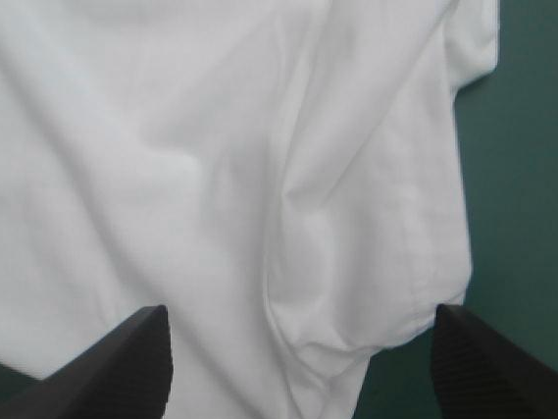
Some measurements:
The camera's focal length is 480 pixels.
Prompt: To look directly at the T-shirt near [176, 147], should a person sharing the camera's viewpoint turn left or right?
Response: left

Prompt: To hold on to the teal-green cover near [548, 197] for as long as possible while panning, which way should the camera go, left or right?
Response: right

